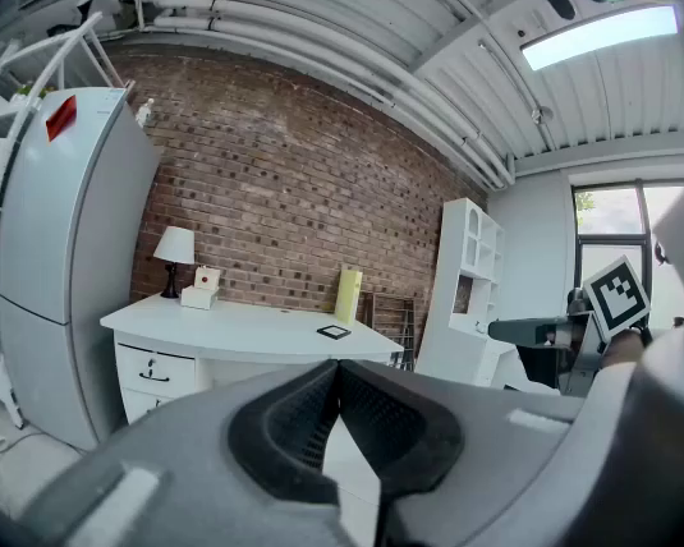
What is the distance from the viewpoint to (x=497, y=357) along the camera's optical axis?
1.327 m

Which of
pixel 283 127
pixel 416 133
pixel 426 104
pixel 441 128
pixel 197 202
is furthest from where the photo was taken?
pixel 416 133

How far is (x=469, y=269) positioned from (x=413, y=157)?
1159 millimetres

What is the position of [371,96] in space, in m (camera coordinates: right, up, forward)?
(0.261, 1.509, 1.283)

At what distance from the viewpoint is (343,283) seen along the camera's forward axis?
51.11 inches

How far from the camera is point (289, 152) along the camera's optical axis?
3.661 feet

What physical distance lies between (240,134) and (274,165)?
0.986ft

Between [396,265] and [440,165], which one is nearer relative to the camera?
[396,265]

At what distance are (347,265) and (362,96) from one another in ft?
4.819

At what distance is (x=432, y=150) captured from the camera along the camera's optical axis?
5.667ft

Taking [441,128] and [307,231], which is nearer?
[307,231]

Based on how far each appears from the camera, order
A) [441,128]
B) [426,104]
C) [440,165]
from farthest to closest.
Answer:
[440,165]
[441,128]
[426,104]

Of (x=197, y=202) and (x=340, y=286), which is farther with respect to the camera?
(x=340, y=286)

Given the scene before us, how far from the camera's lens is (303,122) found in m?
1.129

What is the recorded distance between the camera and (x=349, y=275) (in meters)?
1.224

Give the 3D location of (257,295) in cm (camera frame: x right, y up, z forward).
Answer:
(-51.5, -13.9, 111.9)

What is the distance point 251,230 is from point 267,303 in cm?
45.9

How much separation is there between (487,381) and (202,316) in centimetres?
206.4

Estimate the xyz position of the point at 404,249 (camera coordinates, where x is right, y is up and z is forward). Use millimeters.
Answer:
(541, 203, 1617)

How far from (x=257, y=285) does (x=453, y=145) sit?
2283 mm

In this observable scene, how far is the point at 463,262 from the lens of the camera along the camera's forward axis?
4.999ft

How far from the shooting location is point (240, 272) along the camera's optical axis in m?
1.064

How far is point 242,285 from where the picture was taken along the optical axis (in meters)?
1.074
